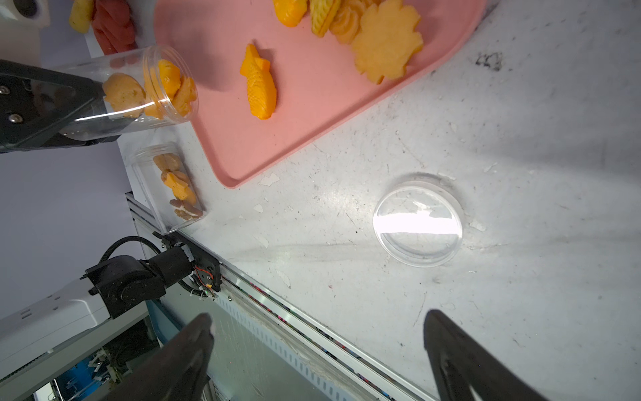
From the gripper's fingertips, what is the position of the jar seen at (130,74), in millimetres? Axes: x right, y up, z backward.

-166, 151, -104

